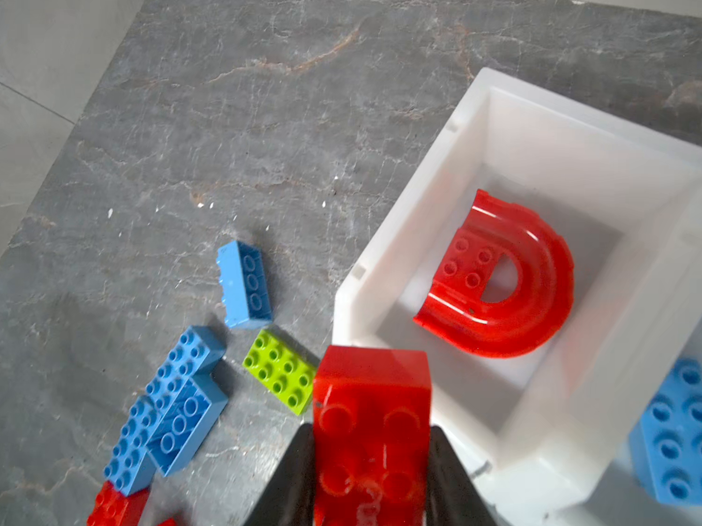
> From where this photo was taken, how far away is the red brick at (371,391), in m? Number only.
0.078
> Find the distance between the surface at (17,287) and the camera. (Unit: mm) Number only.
410
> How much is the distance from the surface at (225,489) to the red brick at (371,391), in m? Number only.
0.248
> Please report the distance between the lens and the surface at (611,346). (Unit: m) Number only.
0.120
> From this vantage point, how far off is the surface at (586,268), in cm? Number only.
18.8
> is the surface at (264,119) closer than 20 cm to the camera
no
